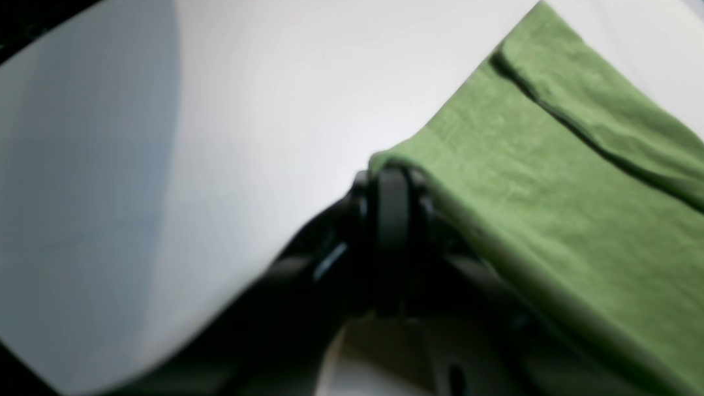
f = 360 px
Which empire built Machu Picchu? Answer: The Inca Empire
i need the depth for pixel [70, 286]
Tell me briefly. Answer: Depth: 17 centimetres.
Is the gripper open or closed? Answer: It looks closed, with its dark fingers together at the cloth's edge.
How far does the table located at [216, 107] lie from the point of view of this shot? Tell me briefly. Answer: About 23 centimetres.
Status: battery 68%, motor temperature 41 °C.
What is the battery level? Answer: The battery level is 68%.
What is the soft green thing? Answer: It is a piece of green fabric with a fold in it.
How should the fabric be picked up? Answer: Pinch an edge and lift gently.
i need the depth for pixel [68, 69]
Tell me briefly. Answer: About 22 centimetres from the camera.
